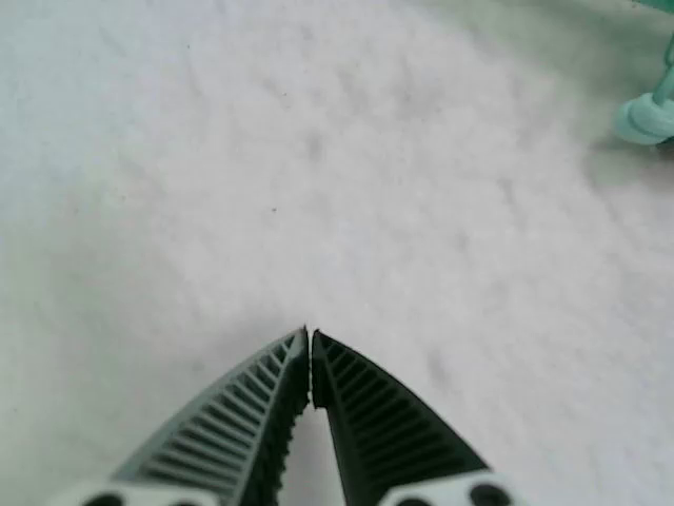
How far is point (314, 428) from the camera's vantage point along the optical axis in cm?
15.1

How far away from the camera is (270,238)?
16.1cm

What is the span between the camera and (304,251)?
0.160m

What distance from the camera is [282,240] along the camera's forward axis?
0.526 ft
